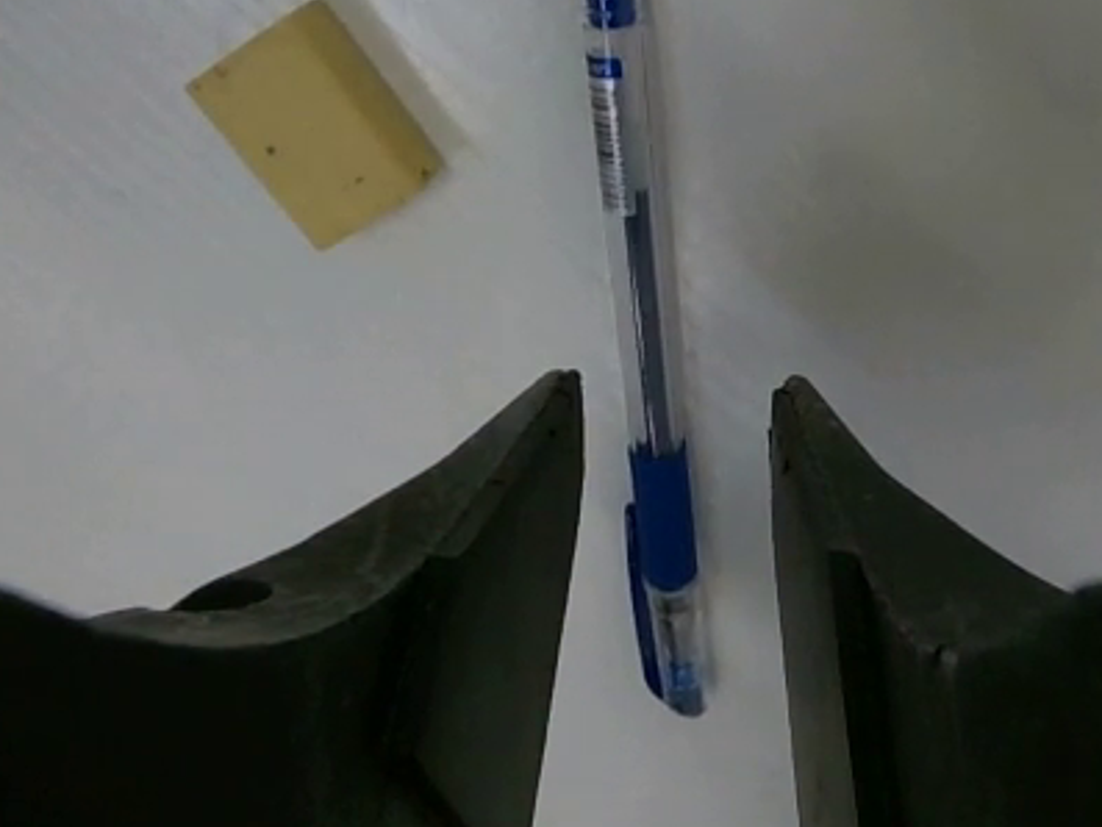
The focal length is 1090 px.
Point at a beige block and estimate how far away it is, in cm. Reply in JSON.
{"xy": [298, 101], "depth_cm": 16.1}
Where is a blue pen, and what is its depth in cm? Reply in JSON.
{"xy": [656, 523], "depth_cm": 19.7}
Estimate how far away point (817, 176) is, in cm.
17.1
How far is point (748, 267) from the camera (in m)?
0.18
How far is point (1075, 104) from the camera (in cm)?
16.3
